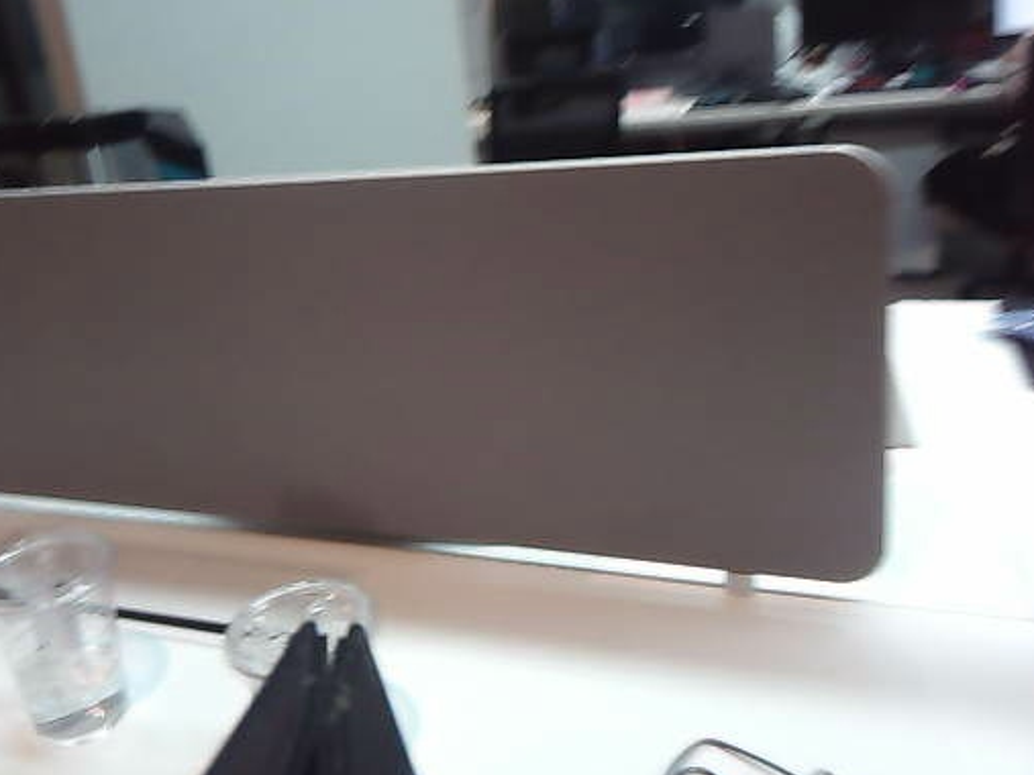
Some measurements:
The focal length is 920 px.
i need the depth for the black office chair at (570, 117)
Maybe 305.0 cm.

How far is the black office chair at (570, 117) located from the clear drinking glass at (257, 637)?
267.5 cm

